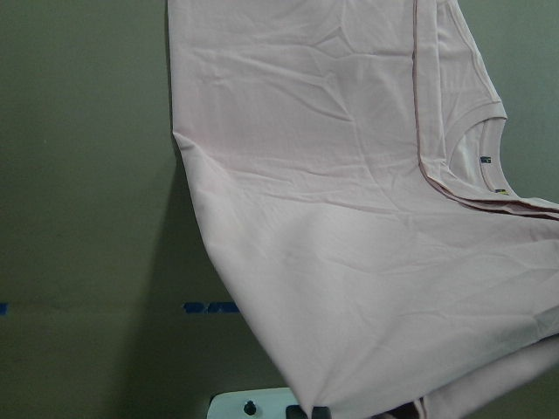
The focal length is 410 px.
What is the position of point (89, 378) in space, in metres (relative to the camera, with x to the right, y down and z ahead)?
(-0.168, 0.147, 0.358)

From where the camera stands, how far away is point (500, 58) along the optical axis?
474 millimetres

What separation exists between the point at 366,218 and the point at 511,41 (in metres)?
0.297

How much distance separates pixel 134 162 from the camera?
369 mm

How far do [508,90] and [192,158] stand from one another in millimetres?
376

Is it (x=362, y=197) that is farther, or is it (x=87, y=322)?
(x=362, y=197)

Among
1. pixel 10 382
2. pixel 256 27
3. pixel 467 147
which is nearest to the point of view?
pixel 10 382

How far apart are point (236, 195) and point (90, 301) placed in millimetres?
159

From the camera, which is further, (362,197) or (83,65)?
(362,197)

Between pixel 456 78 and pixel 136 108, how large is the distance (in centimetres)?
34.5

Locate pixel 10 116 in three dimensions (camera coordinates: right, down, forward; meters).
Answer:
(-0.229, -0.081, 0.345)

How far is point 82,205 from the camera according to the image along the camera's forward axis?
0.358 meters

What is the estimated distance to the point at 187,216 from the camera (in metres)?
0.381

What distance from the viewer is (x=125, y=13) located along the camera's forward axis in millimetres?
369

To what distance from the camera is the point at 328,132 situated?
0.417 m

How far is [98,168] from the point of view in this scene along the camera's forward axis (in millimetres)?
362

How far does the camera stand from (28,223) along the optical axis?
0.347m

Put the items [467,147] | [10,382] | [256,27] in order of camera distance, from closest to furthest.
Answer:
[10,382], [256,27], [467,147]

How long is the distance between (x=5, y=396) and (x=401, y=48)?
19.82 inches

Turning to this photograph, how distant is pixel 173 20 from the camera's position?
14.94 inches

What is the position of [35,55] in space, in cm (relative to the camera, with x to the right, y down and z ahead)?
(-21.2, -13.6, 35.0)

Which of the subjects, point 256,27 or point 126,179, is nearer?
point 126,179

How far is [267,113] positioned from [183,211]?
126 mm
